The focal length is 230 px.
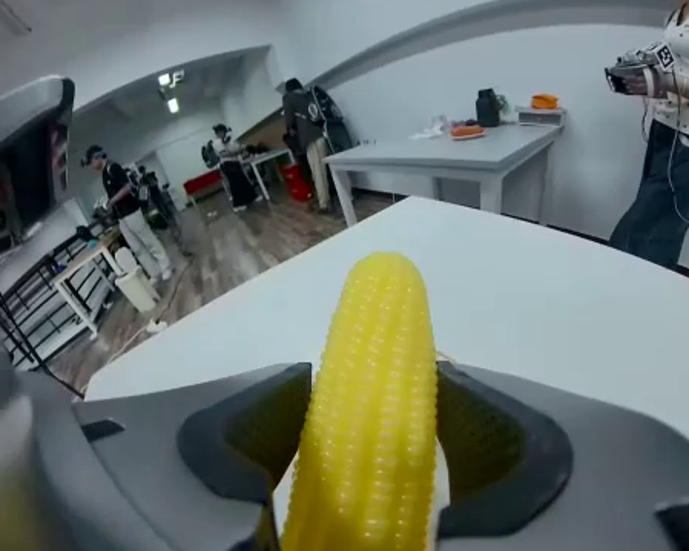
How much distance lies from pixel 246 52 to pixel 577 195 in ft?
12.080

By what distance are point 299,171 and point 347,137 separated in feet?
3.267

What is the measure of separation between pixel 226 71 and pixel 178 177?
3180 mm

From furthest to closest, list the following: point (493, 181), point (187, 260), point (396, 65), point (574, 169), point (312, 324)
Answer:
1. point (187, 260)
2. point (396, 65)
3. point (574, 169)
4. point (493, 181)
5. point (312, 324)

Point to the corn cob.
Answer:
(362, 470)

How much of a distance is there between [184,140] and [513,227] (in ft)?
25.542

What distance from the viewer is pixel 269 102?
331.0 cm

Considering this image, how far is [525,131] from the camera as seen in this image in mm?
762

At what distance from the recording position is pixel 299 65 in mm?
2098

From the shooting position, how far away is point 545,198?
3.588 feet

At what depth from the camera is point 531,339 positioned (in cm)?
15.5

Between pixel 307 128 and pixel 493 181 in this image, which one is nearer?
pixel 493 181

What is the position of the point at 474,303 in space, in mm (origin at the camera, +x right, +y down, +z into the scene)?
(125, 29, 203)

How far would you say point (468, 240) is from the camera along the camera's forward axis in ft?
0.911

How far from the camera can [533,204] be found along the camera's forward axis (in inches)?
49.16

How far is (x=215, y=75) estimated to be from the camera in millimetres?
4077

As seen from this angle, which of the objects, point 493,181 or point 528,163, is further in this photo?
point 528,163

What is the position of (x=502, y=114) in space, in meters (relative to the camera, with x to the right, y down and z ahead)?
(0.947, -0.970, 1.009)
